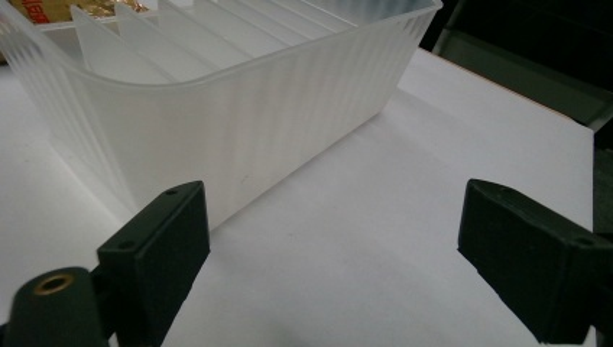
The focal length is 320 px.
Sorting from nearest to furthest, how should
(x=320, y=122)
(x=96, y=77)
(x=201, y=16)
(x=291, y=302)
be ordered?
(x=96, y=77) → (x=291, y=302) → (x=320, y=122) → (x=201, y=16)

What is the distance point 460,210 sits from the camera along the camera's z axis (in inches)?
8.80

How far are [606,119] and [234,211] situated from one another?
180.6 centimetres

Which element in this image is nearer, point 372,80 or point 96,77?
point 96,77

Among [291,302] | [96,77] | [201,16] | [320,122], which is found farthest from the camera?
[201,16]

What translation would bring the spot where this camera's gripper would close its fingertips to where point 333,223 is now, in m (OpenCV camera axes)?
(0.008, 0.024, 0.077)

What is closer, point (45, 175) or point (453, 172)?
point (45, 175)

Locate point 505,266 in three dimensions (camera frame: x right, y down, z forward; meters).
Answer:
(0.050, 0.023, 0.078)

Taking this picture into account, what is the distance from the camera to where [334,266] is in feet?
0.555

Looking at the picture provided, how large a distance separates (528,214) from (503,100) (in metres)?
0.369

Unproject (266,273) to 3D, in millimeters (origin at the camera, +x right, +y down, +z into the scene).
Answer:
(-20, 51, 158)

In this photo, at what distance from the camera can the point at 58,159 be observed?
180mm

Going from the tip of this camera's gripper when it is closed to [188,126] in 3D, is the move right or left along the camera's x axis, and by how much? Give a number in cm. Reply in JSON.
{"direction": "left", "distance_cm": 4.8}

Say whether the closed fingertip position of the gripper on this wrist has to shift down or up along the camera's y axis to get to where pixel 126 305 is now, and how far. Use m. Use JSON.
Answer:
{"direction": "down", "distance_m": 0.020}

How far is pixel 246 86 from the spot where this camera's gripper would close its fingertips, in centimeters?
4.9

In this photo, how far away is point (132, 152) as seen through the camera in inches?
4.26

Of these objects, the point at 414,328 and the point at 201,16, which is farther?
the point at 201,16

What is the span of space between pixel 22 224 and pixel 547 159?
400 mm

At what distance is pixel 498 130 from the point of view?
12.54 inches

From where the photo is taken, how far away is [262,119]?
137 millimetres

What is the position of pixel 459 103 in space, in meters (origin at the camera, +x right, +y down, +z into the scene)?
(0.167, -0.076, 0.341)

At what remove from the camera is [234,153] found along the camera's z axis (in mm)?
137

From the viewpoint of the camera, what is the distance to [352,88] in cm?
19.5

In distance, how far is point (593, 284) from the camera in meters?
0.062

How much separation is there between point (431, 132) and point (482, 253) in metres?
0.221

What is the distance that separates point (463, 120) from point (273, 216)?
23.5cm

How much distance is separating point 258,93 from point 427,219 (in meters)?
0.146
